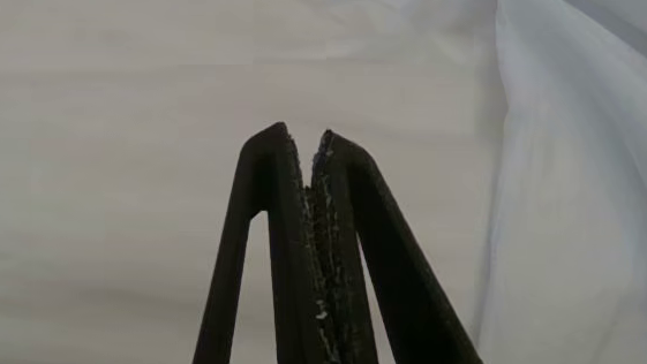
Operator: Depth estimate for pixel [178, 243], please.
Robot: 29.2 centimetres.
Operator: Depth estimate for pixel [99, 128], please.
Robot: 32.4 centimetres.
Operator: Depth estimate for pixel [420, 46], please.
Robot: 38.4 centimetres.
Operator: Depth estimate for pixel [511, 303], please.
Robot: 27.9 centimetres.
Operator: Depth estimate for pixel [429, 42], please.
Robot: 38.6 centimetres.
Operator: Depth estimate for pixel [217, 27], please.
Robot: 38.2 centimetres.
